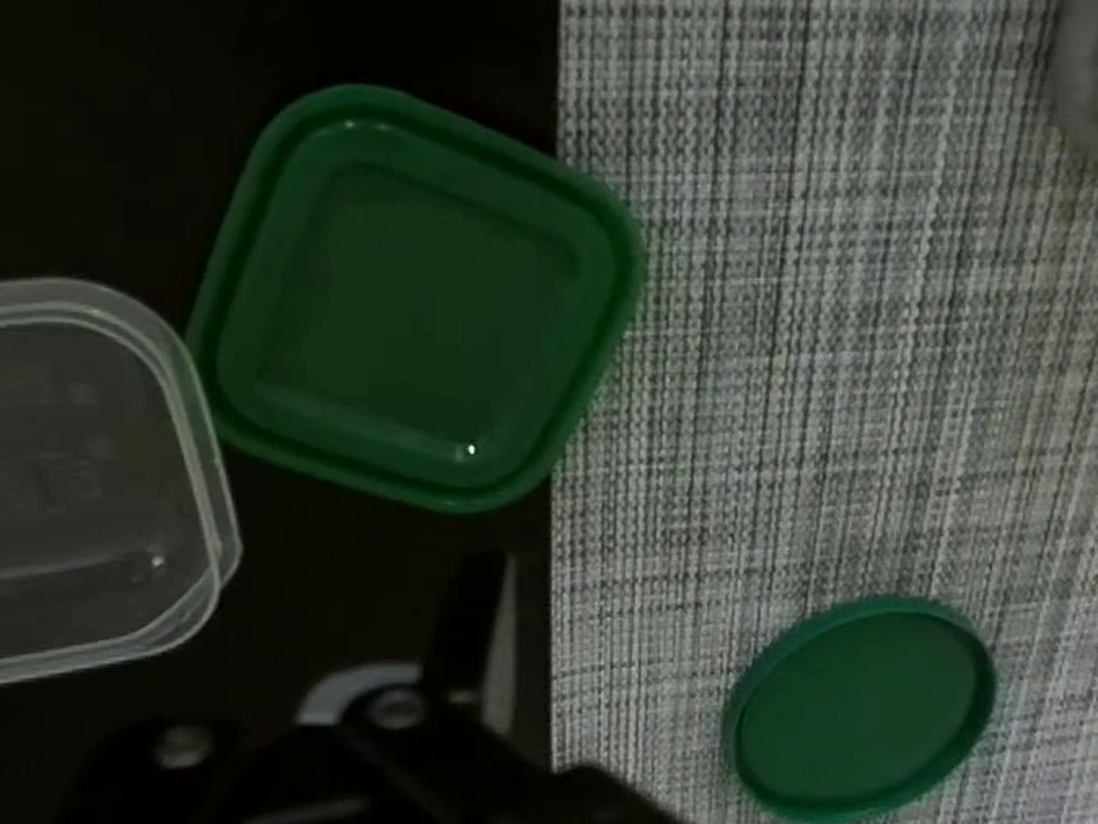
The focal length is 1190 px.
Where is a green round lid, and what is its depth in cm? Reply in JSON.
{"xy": [857, 710], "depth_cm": 37.0}
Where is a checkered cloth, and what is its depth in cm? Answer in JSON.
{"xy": [1009, 373], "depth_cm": 32.0}
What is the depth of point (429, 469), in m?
0.29
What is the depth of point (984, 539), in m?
0.35
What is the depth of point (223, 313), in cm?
26.2
